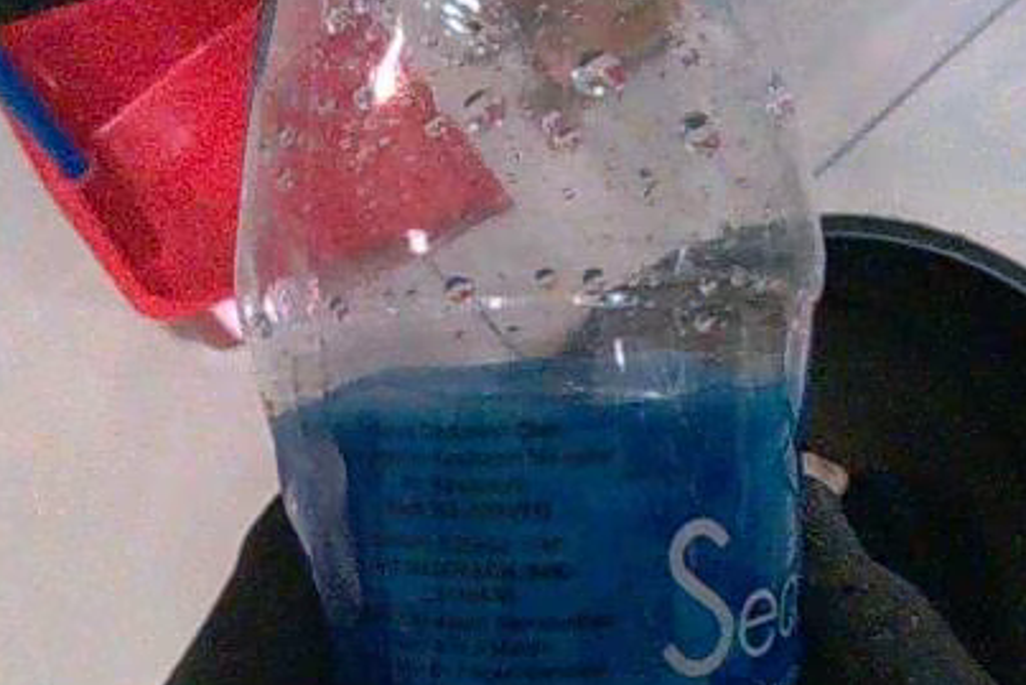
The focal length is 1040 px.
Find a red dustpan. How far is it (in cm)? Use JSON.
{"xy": [143, 67], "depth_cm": 70.4}
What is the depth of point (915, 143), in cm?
66.0
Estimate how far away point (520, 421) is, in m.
0.07
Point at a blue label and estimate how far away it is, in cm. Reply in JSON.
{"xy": [556, 551], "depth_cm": 6.7}
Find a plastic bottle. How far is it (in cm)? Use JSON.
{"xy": [472, 268], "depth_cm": 7.3}
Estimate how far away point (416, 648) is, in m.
0.07
